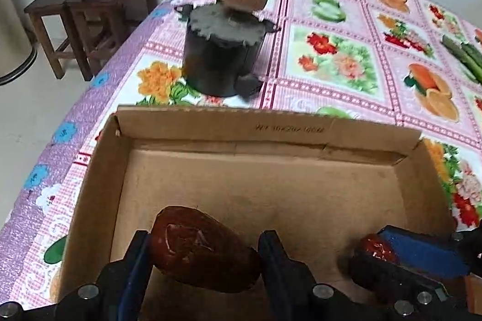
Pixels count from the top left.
estimated width of the large dark-red date at (203, 257) (centimeters)	2.8
farther from lens, the smaller red date at (373, 247) or the tabletop at (357, 67)	tabletop
the large dark-red date at (203, 257) depth (from camera) (centimeters)	9.9
